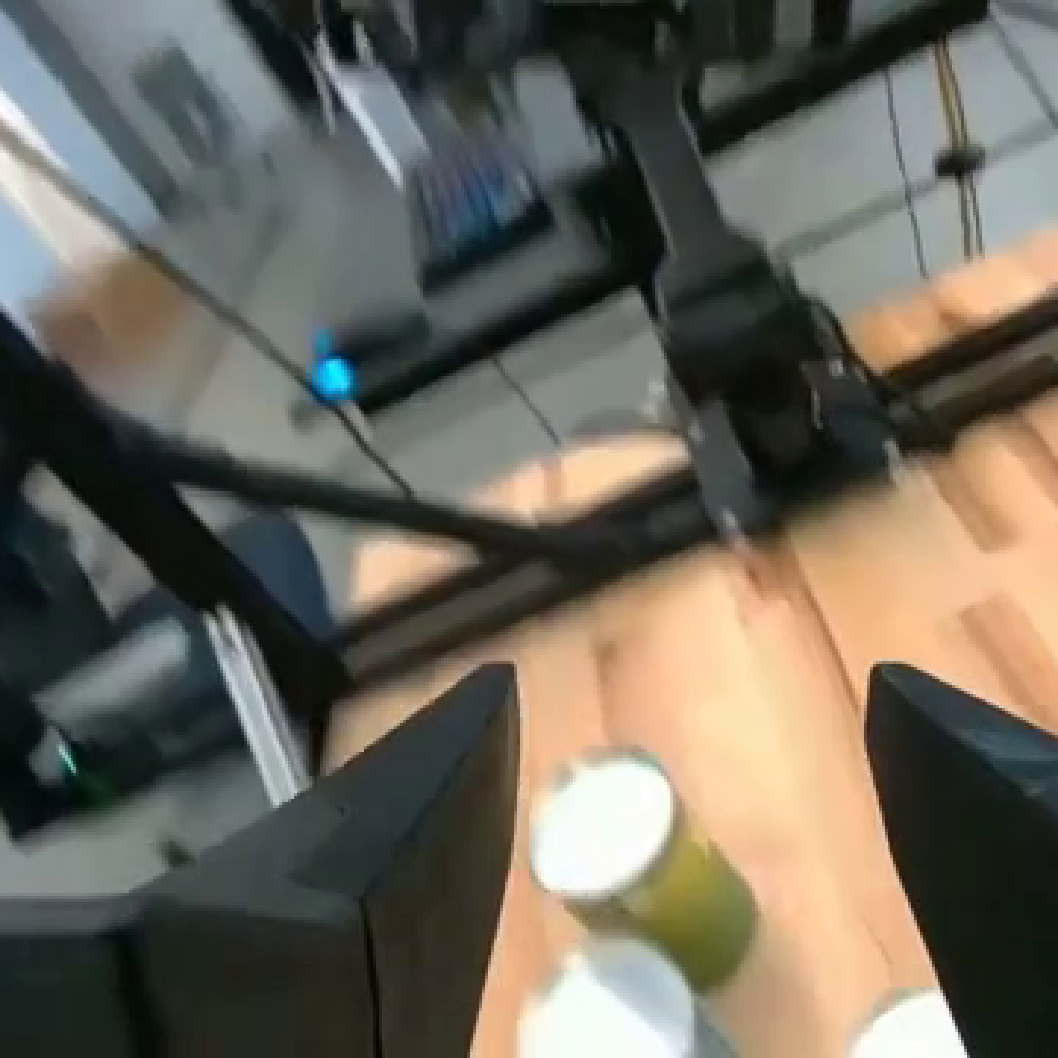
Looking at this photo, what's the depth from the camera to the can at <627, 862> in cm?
36.0
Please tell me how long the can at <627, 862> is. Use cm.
11.4
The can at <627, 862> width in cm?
5.4
